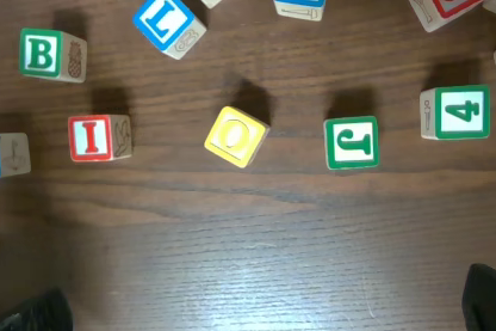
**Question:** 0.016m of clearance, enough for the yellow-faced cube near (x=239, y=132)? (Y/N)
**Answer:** N

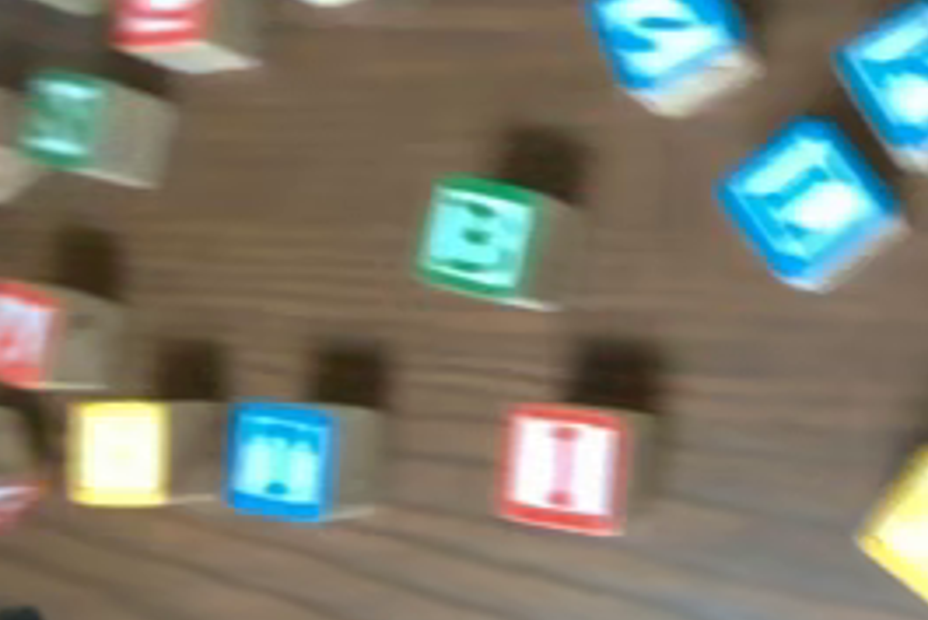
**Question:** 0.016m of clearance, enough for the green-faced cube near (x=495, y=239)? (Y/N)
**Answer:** N

